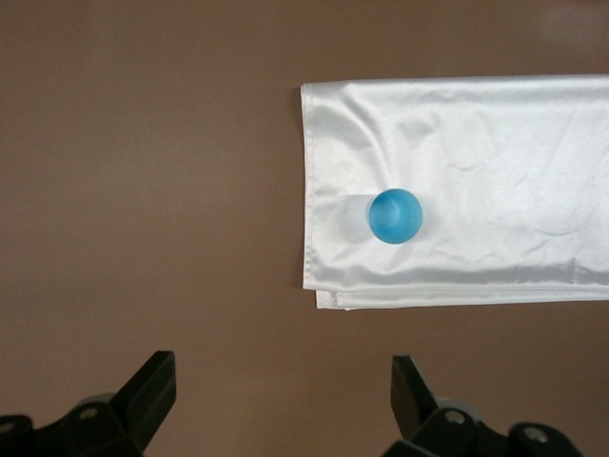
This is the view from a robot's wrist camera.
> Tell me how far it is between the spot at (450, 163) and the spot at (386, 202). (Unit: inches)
About 6.1 inches.
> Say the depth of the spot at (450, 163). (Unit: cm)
The spot at (450, 163) sits about 57.3 centimeters away.
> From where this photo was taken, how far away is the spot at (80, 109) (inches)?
The camera is 22.1 inches from the spot at (80, 109).
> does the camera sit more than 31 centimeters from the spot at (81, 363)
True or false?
true
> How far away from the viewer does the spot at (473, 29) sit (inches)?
Its depth is about 21.7 inches.
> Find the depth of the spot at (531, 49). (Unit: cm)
Around 55.5 centimeters.
